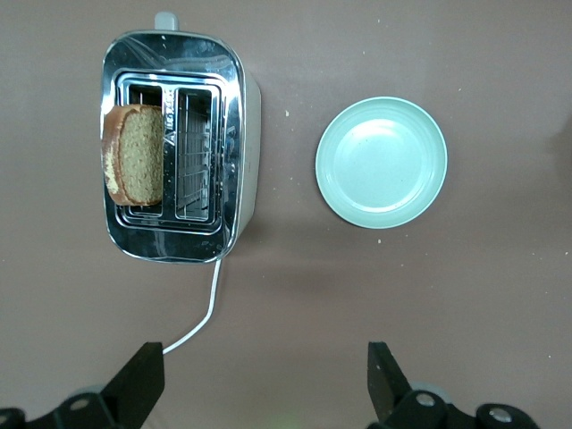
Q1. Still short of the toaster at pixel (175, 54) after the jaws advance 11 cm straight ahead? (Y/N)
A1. Y

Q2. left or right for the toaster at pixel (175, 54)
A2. left

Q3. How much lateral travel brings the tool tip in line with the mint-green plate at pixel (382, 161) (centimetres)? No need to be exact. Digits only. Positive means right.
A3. +15

